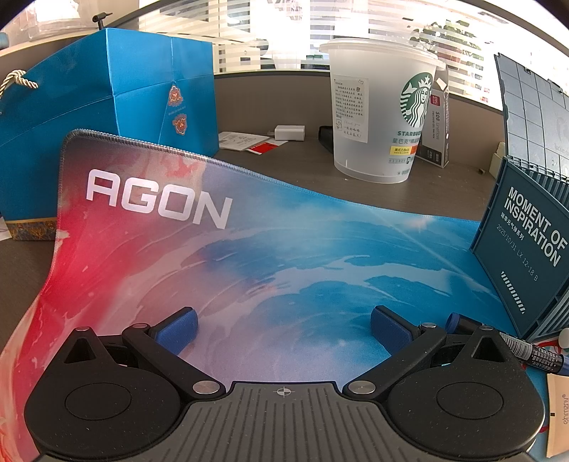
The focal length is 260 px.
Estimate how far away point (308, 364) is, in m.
0.133
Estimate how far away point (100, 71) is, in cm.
12.4
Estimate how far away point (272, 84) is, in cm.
41.9
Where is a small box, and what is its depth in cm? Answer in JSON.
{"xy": [436, 132], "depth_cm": 33.1}
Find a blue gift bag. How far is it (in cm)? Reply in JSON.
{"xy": [107, 96], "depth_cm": 13.8}
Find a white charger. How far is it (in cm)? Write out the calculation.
Position in the image: (290, 132)
Opposite edges: (273, 132), (305, 133)
Size in pixels = sqrt((305 - 273)^2 + (133 - 132)^2) = 32 px
Physical size ≈ 5.6 cm
Depth = focal length * physical size / size in pixels = 260 * 5.6 / 32 = 45.5 cm
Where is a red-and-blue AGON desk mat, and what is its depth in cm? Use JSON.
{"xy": [249, 256], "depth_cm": 20.3}
